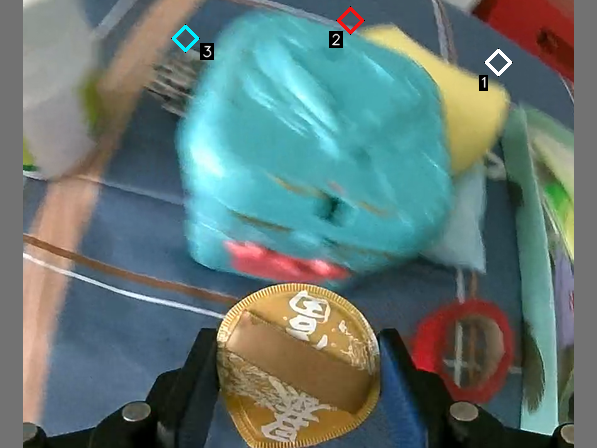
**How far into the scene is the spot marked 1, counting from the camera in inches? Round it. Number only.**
12

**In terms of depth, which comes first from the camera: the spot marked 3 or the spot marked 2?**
spot marked 3

